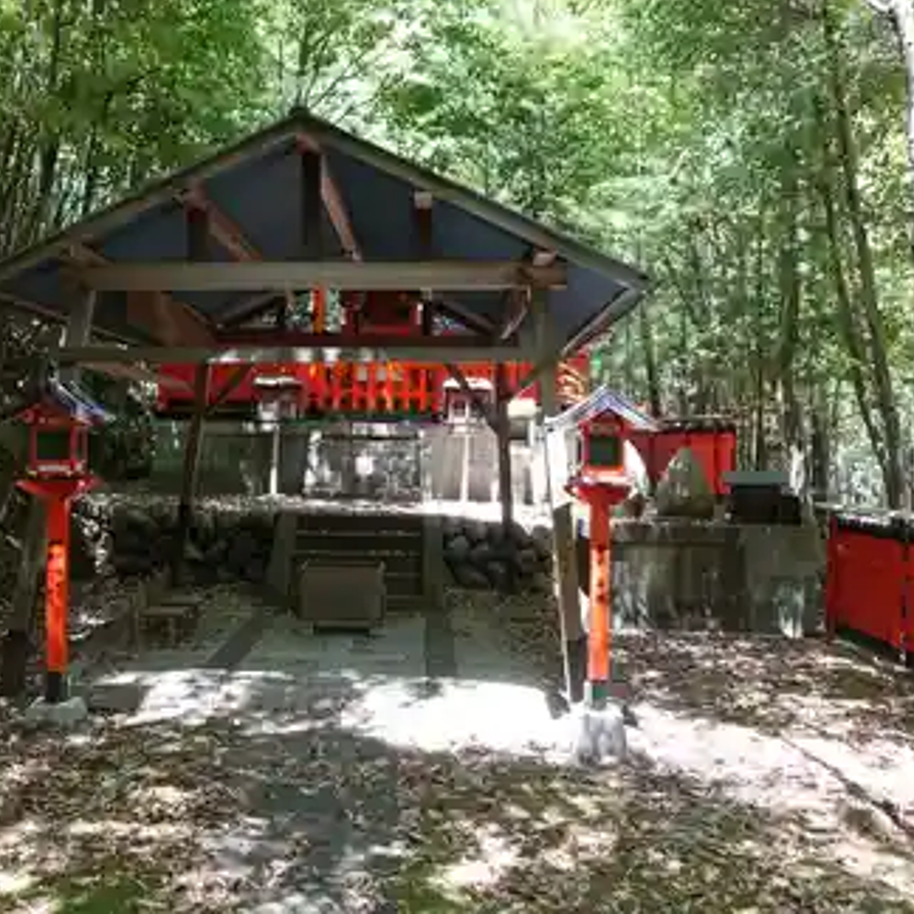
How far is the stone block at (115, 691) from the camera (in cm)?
649.4
